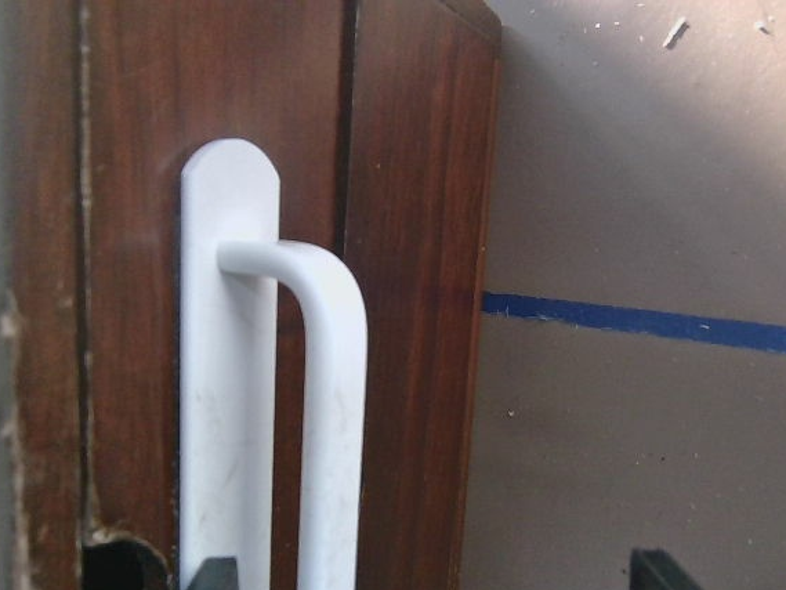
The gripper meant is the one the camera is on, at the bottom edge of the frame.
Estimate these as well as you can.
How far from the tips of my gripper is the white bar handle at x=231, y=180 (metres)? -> about 0.104m
